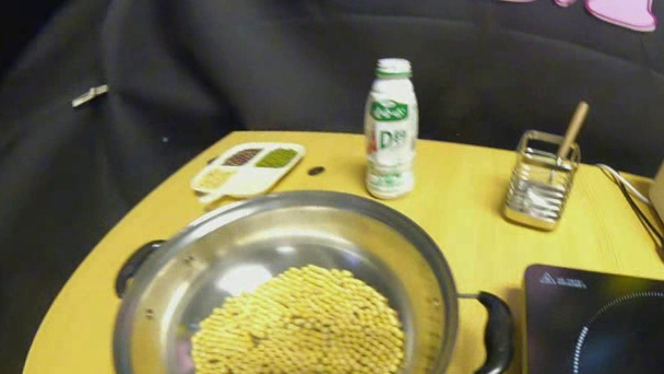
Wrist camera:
When point (x=332, y=212) and the round stainless-steel pot at (x=283, y=329) are compared by distance to the camera, the closer is the round stainless-steel pot at (x=283, y=329).
The round stainless-steel pot at (x=283, y=329) lies at a distance from point (x=483, y=79) of about 0.602 m.
The 3D distance between the white-and-green drink bottle at (x=392, y=129) and point (x=332, y=212) comes to 0.147 m.
The white-and-green drink bottle at (x=392, y=129) is at a depth of 0.411 m.
